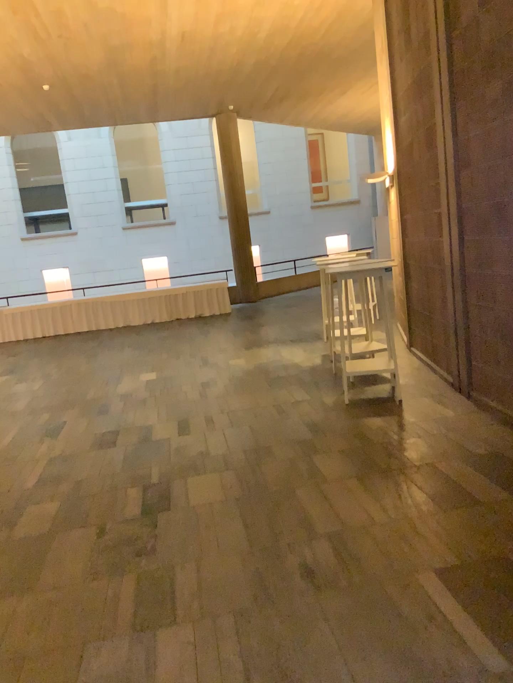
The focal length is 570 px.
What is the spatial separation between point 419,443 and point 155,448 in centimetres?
199

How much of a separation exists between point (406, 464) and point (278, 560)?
50.0 inches

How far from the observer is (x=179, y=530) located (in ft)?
10.1

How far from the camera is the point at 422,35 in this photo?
15.3ft

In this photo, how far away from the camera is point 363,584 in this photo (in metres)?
2.41

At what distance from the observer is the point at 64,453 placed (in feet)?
15.0

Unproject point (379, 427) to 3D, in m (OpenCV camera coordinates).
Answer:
(0.94, 0.71, 4.31)

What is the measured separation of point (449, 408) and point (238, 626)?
9.47 feet

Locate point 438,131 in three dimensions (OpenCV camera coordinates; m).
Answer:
(1.52, -1.69, 4.72)

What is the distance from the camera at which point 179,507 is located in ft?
11.0

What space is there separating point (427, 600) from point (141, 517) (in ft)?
5.53

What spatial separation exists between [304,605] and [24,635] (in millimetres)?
1162

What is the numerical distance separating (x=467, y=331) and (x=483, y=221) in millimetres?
958

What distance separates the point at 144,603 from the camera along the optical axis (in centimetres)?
246

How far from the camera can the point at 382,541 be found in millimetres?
2725

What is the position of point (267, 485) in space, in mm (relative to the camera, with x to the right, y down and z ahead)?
(74, 940, 3520)

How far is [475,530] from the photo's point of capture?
8.91 ft

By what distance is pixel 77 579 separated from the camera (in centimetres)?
272
